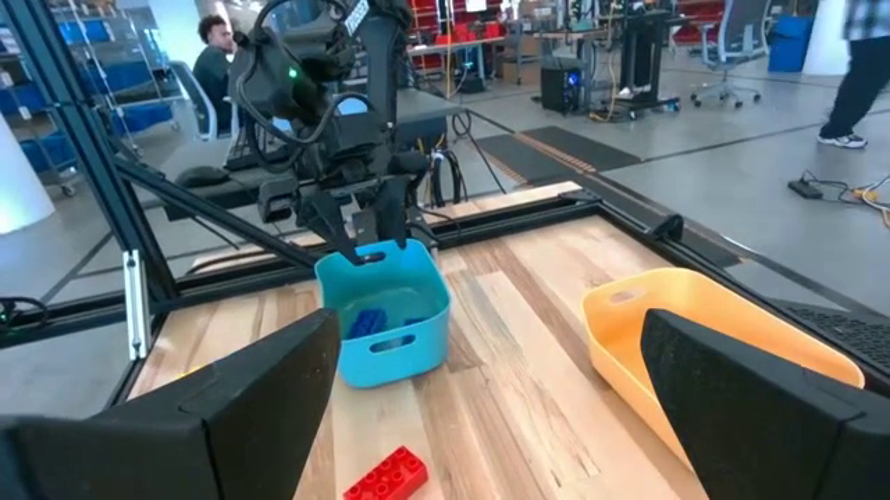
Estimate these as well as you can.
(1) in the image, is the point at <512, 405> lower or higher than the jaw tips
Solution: In the image, the point at <512, 405> appears lower than the jaw tips.
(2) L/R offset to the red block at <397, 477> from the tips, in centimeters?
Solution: For the red block at <397, 477>: 5.6 cm left.
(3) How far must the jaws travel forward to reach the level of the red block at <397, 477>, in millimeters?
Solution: The red block at <397, 477> is 188 mm ahead.
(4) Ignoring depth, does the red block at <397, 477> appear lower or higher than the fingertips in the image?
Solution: In the image, the red block at <397, 477> appears lower than the fingertips.
